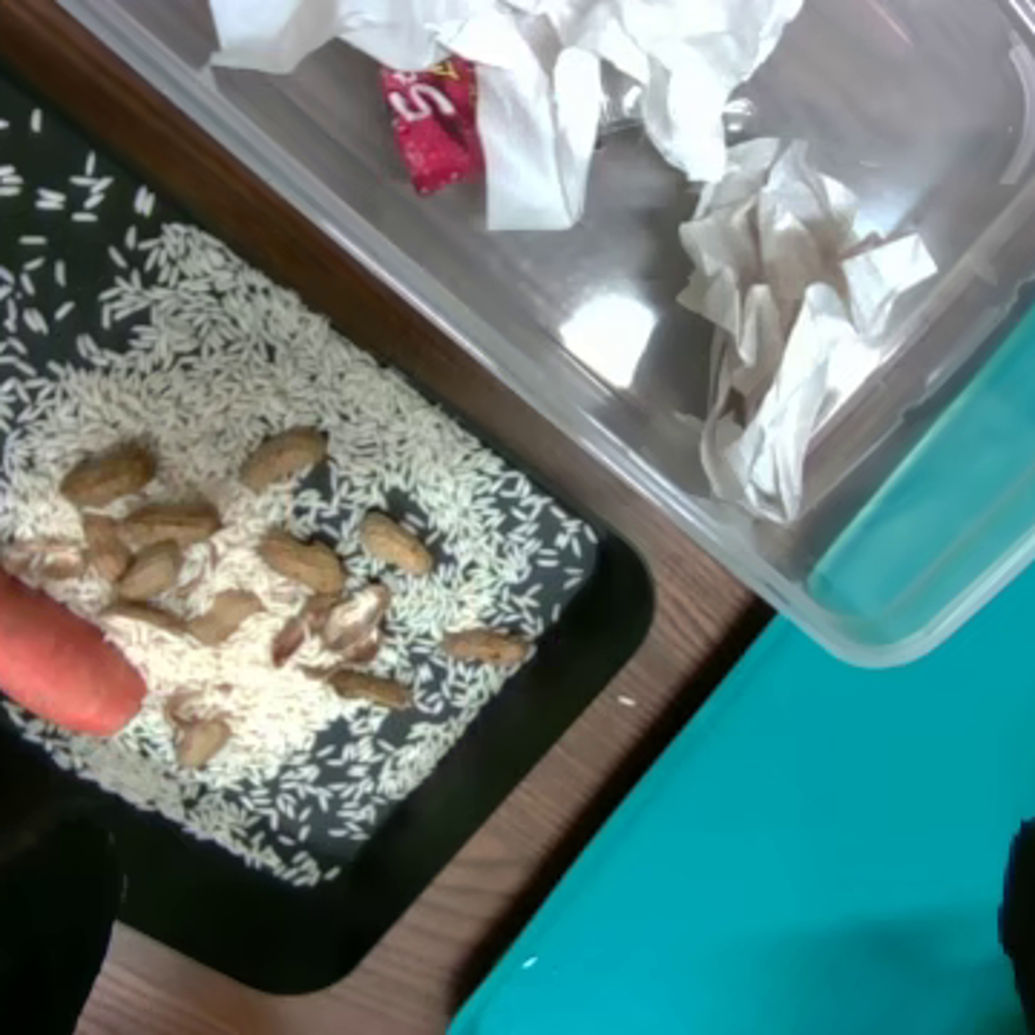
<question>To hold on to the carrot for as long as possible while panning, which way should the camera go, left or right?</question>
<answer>left</answer>
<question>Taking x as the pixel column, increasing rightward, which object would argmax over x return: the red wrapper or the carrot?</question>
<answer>the red wrapper</answer>
